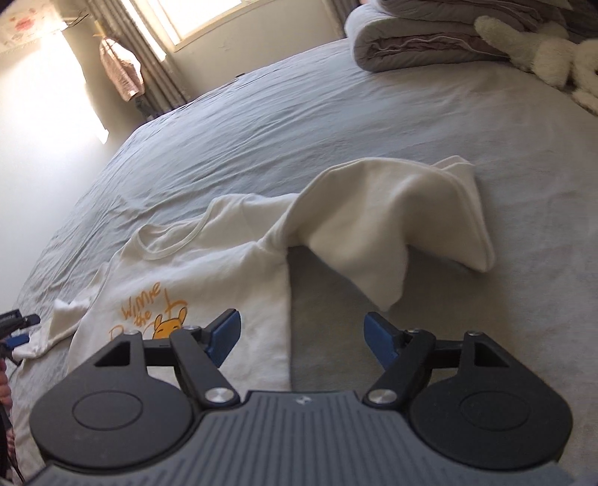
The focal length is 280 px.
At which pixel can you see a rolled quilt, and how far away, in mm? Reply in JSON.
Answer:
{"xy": [411, 40], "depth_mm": 448}

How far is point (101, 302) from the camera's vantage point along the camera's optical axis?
1.096 ft

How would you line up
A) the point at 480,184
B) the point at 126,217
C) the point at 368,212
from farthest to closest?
the point at 126,217 → the point at 480,184 → the point at 368,212

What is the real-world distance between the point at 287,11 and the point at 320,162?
2.225 m

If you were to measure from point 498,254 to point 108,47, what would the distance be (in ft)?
9.257

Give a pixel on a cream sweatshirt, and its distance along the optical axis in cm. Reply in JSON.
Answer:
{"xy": [209, 269], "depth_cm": 26.4}

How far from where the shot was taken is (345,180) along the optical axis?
18.1 cm

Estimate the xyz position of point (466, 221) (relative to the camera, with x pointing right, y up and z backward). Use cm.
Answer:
(9.6, 1.6, -14.1)

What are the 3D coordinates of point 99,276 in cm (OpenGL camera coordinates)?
(-34.9, -4.8, -38.9)

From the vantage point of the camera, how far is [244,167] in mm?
422

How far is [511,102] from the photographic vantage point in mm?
274

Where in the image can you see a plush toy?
[541, 56]

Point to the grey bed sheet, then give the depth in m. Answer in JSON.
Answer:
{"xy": [261, 131], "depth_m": 0.508}

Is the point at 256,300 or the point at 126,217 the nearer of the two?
the point at 256,300

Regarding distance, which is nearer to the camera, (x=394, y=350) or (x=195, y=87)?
(x=394, y=350)

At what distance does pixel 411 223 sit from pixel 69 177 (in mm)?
2257

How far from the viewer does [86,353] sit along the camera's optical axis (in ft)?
0.911

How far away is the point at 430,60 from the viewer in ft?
1.515

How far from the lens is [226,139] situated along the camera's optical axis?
0.557 meters

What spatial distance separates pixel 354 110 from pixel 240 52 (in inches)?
85.73

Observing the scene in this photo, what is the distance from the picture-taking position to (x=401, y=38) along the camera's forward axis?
453 millimetres
